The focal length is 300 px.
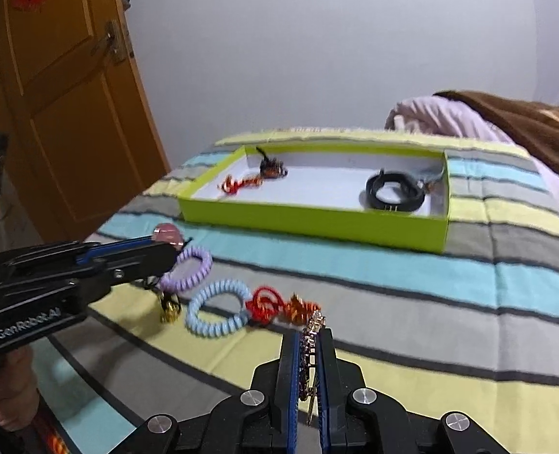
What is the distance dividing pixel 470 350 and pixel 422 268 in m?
0.079

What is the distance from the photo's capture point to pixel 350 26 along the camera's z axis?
1.112 metres

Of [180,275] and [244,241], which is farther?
[244,241]

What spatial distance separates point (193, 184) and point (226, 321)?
0.204 metres

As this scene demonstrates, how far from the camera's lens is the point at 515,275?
17.5 cm

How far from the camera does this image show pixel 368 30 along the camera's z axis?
1.119 meters

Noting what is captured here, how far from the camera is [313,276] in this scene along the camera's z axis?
0.748 ft

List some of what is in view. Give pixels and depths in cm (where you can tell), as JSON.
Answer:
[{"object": "red-and-orange knotted cord", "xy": [279, 309]}, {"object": "small gold bell", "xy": [169, 314], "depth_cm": 22.0}, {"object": "pale blue coil band", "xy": [215, 309]}, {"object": "round pink charm", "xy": [165, 232], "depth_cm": 18.1}]

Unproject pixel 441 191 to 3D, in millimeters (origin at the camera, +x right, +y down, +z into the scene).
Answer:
(165, -41, 277)

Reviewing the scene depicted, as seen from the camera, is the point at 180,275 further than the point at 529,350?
Yes

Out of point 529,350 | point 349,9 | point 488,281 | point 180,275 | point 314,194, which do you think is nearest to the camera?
point 529,350

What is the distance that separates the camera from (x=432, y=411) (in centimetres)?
12.1

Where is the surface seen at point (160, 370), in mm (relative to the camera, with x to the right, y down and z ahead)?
(-85, 97, 180)

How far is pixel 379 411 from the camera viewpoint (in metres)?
0.058

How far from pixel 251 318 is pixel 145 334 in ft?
0.296

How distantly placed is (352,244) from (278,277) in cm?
6.9

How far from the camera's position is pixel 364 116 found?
1.359 m

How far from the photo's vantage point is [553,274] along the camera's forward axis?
0.162 m
